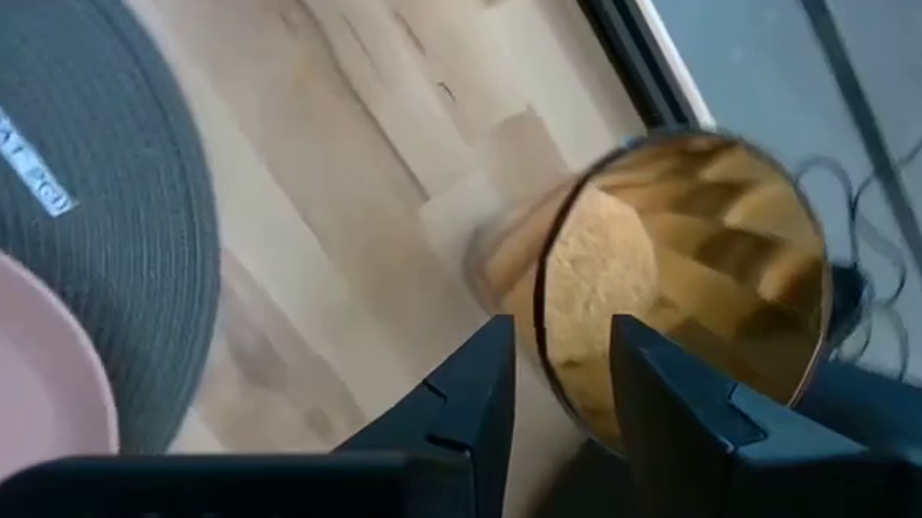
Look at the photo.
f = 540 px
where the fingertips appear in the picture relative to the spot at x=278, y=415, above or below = above
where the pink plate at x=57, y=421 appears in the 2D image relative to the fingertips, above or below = below
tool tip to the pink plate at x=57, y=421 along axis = 91mm
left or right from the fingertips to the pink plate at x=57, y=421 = left
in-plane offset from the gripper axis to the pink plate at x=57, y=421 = left: 210mm / down: 90mm
